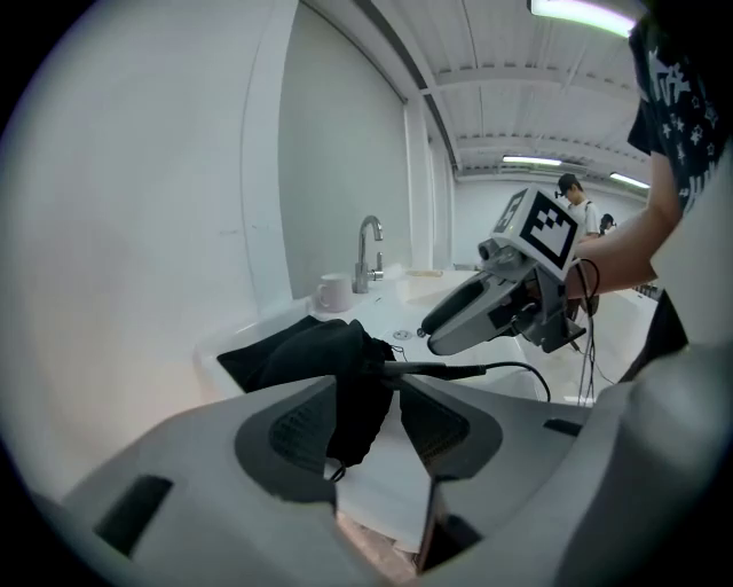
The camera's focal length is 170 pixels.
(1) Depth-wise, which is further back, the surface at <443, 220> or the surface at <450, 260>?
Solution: the surface at <450, 260>
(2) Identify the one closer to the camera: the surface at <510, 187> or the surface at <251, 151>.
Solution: the surface at <251, 151>
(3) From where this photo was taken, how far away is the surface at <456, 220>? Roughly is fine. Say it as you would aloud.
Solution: thirteen feet
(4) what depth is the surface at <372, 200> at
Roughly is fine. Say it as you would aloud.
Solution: three feet
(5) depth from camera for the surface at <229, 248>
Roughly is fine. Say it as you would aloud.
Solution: one foot
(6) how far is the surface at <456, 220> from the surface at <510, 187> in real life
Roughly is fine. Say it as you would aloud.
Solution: six feet
